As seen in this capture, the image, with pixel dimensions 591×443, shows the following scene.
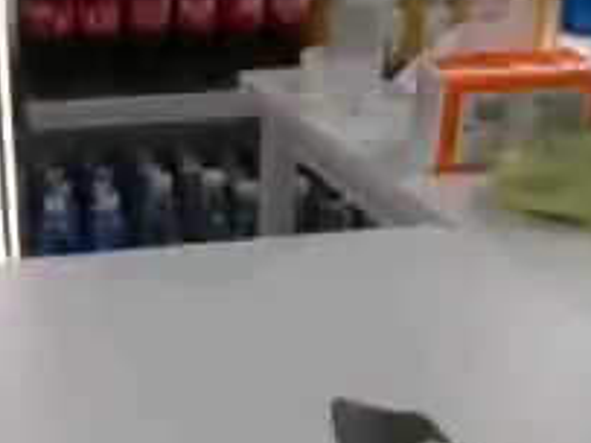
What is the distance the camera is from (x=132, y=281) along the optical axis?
0.624 m

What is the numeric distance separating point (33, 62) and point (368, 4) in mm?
530

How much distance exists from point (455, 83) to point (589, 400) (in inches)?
15.88

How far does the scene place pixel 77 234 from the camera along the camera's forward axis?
1415 millimetres

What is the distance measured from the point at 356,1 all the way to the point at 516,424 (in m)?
0.653

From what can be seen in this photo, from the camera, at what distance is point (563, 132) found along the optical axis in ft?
2.961

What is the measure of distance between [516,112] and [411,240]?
0.724 ft

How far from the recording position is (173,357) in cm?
53.3

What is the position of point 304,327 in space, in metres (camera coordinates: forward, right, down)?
(0.577, 0.003, 0.062)

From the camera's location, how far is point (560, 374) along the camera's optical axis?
0.545 m

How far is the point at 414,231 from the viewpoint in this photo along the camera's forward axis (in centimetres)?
73.9

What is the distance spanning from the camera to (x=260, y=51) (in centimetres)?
145.8

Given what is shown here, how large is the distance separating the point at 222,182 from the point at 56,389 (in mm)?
999

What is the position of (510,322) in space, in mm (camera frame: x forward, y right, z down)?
(605, 125, 60)

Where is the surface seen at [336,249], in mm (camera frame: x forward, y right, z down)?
(697, 26, 20)

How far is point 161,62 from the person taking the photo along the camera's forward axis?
1.412 meters

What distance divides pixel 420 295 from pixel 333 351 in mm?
100

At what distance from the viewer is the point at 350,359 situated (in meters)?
0.545
